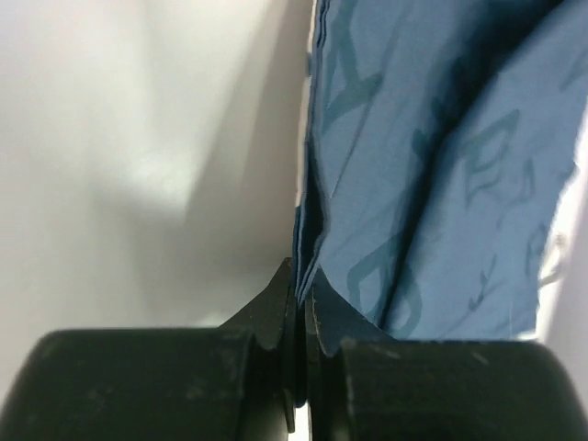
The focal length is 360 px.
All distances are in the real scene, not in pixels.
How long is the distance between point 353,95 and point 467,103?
0.088 m

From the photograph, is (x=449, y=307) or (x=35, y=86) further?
(x=449, y=307)

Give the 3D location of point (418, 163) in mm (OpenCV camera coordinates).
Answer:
(65, -31, 193)

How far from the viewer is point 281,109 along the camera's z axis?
0.129 meters

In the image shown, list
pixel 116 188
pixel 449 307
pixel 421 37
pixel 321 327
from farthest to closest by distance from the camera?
pixel 449 307
pixel 421 37
pixel 116 188
pixel 321 327

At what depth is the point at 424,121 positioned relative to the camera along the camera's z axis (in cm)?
18.8

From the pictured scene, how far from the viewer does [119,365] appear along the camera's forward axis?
3.2 cm

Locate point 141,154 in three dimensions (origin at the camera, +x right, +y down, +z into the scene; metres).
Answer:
(-0.045, -0.019, 0.102)

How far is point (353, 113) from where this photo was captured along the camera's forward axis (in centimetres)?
15.7

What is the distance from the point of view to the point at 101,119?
3.69 inches

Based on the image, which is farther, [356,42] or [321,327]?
[356,42]

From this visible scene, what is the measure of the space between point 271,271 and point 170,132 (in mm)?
64

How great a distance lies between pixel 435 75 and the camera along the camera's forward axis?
0.602 ft

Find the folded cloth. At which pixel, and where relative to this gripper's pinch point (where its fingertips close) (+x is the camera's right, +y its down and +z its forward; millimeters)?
(441,166), offset (80, -50, 53)

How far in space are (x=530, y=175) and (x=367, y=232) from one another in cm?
16.4

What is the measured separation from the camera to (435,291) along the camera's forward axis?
0.224m

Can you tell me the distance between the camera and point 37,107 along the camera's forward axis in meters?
0.085

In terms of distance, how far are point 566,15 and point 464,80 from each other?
0.073 meters
